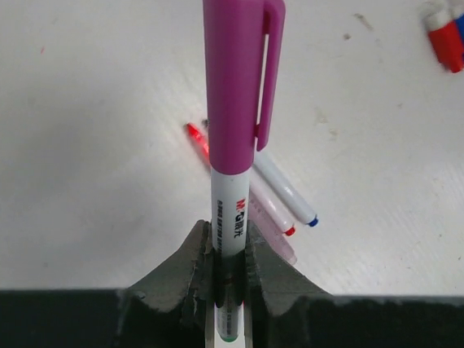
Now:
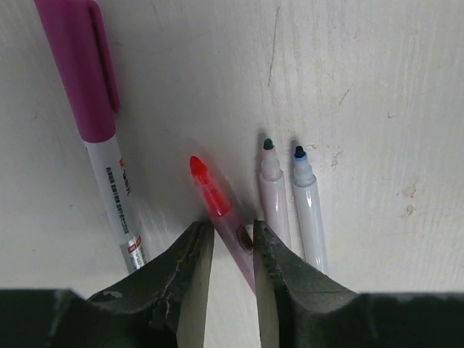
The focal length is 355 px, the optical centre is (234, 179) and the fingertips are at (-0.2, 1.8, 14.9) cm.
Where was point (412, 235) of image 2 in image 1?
[348, 150]
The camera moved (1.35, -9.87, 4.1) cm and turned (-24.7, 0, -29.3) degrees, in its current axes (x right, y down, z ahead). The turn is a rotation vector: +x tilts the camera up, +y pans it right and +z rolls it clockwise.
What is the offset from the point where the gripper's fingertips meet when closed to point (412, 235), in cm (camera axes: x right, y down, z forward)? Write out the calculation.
Match in image 1: (348, 150)
Lens distortion: small
Without the rotation = (348, 150) rotated by (24.7, 0, 29.3) degrees = (400, 58)
Disparity in y = 58 - 235 = -177 px
Pixels from centre = 58 - 179 = -121 px
Depth = (focal length * move down - pixels from centre * move ahead) / disparity = (355 * (-9.87) - (-121) * 4.1) / (-177) = (-3503.85 - (-496.1)) / (-177) = -3007.75 / (-177) = 17.0 cm
Right of the camera = (x - centre x) * depth / focal length = (412 - 234) * 17.0 / 355 = 8.5 cm
Down from the camera = (y - centre y) * depth / focal length = (235 - 179) * 17.0 / 355 = 2.7 cm
From the fingertips = (right, down, depth) - fingertips = (8.5, 2.7, 17.0) - (-0.2, 1.8, 14.9) = (8.7, 0.9, 2.1) cm
Between the fingers? no
